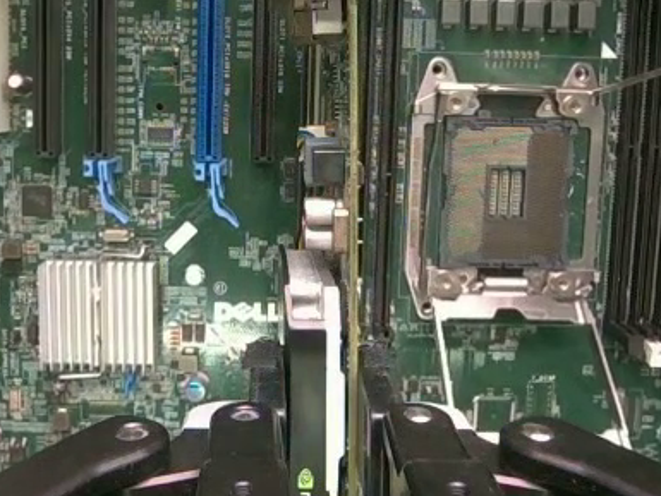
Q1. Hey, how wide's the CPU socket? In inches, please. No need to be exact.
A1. It's about 3 in across.

